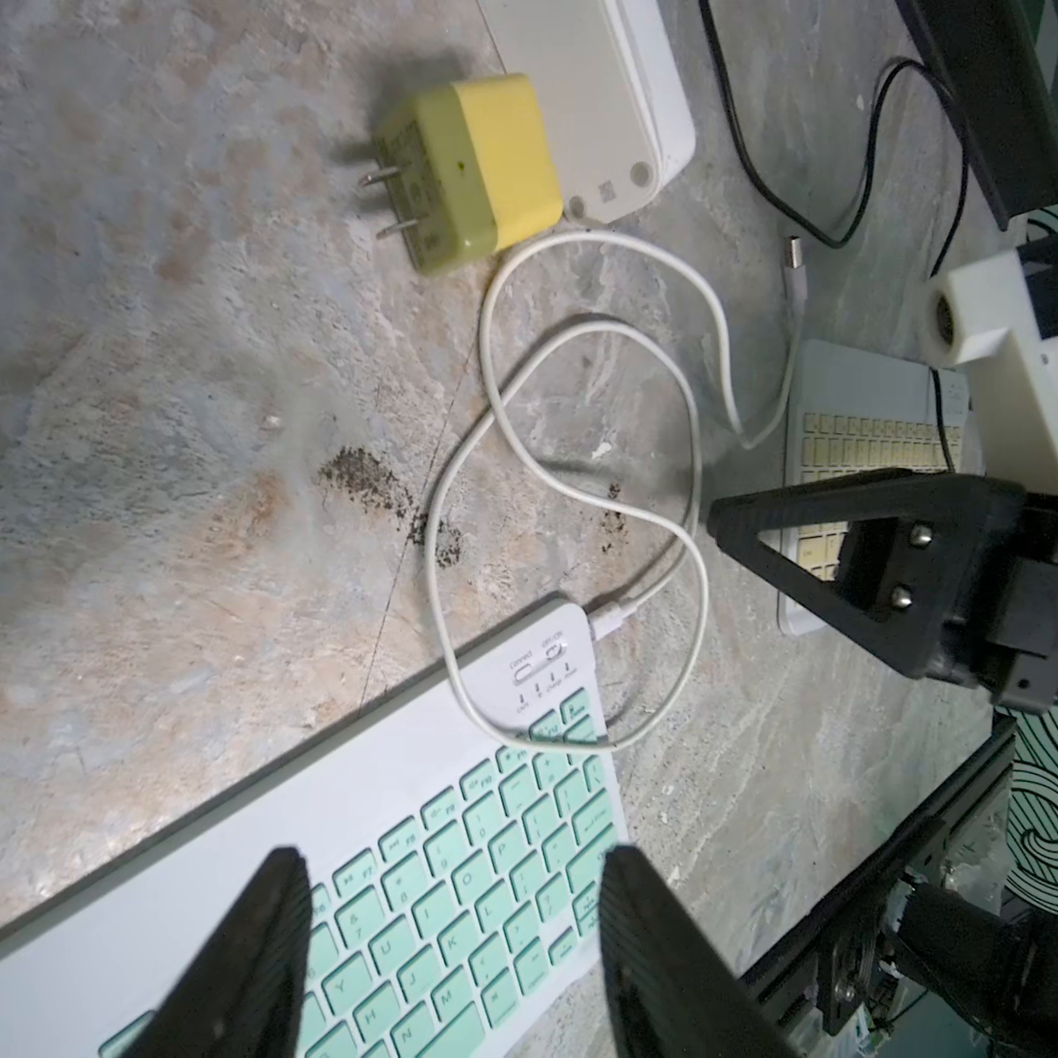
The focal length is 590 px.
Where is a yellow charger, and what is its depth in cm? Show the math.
Position in the image: (465, 170)
Edge pixels: (391, 196), (547, 142)
Size in pixels = √((547 − 391)² + (196 − 142)²) = 165 px
Real size ≈ 5.0 cm
Depth = focal length × real size / size in pixels = 590 × 5.0 / 165 = 17.9 cm
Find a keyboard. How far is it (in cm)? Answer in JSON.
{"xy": [453, 835], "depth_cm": 20.9}
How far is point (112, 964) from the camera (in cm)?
15.4
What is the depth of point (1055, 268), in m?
0.21
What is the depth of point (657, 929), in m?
0.07
